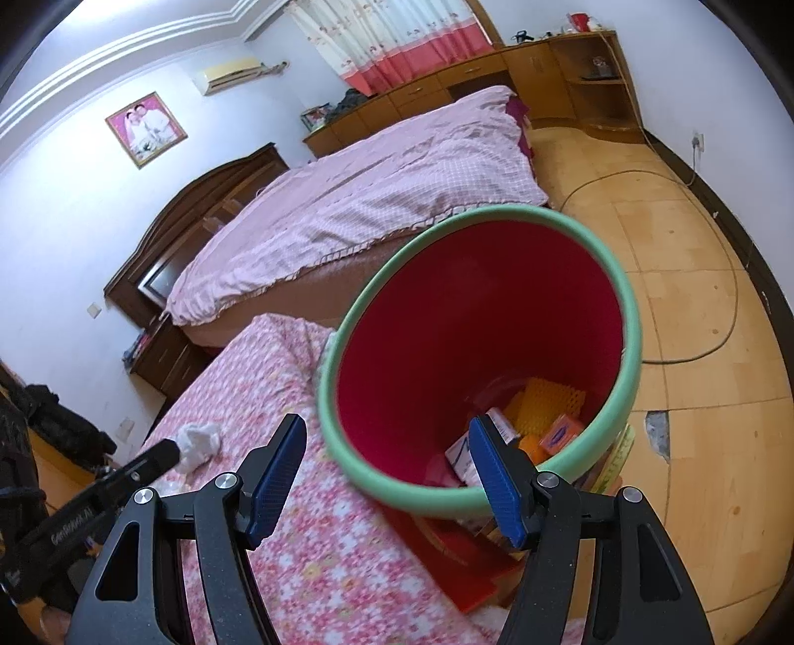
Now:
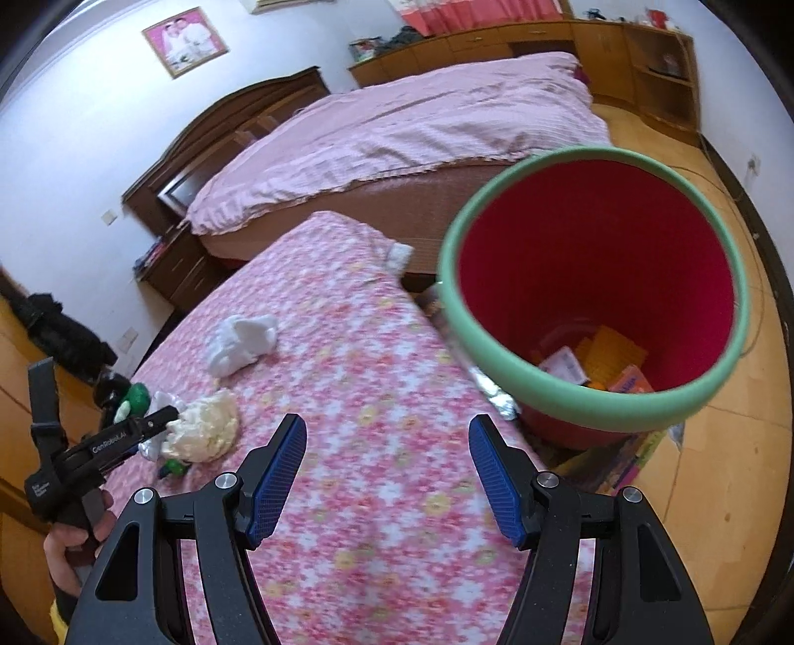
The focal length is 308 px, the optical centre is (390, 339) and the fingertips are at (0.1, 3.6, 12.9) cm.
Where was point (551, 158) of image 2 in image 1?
[442, 229]
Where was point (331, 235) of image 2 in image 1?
[261, 343]
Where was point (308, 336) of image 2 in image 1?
[240, 439]
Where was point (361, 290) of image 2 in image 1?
[273, 399]
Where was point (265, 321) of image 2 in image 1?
[210, 429]
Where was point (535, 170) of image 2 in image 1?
[427, 244]
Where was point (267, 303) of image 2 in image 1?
[216, 409]
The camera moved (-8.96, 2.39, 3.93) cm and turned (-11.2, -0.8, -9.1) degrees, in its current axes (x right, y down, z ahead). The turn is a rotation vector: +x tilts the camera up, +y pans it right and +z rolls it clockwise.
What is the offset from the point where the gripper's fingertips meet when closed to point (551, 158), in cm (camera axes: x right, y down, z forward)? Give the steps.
Same point in image 1: (442, 229)
Lens distortion: too large to triangulate
Depth ≈ 21.6 cm
Right of the camera ≈ 14.7 cm
Down from the camera ≈ -16.6 cm
Offset = (right, down, depth) - fingertips = (14.7, -16.6, 21.6) - (0.1, 3.6, 12.9) = (14.6, -20.2, 8.7) cm
Between the fingers? no
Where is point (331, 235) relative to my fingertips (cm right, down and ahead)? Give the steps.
Same point in image 1: (261, 343)
Lens distortion: too large to triangulate
Depth ≈ 33.4 cm
Right of the camera ≈ -6.8 cm
Down from the camera ≈ -11.9 cm
Offset = (right, down, depth) - fingertips = (-6.8, -11.9, 33.4) - (0.1, 3.6, 12.9) = (-6.9, -15.5, 20.5) cm
Between the fingers? no
